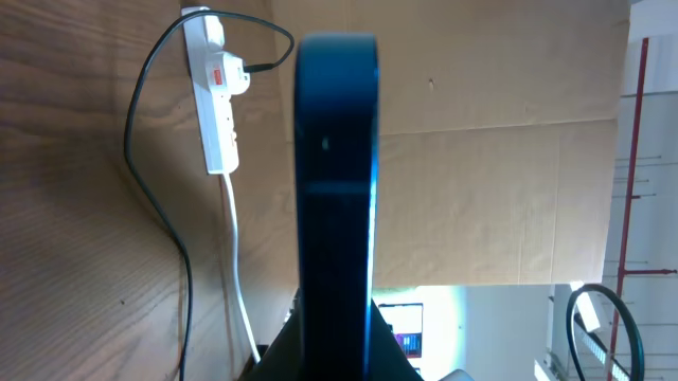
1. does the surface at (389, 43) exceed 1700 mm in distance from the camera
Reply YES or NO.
NO
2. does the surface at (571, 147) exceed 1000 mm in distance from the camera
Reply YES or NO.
NO
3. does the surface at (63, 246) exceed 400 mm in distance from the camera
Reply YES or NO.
NO
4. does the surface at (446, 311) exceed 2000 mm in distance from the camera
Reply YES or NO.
YES
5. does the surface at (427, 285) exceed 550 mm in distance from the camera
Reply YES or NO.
YES
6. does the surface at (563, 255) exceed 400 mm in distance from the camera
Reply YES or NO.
YES
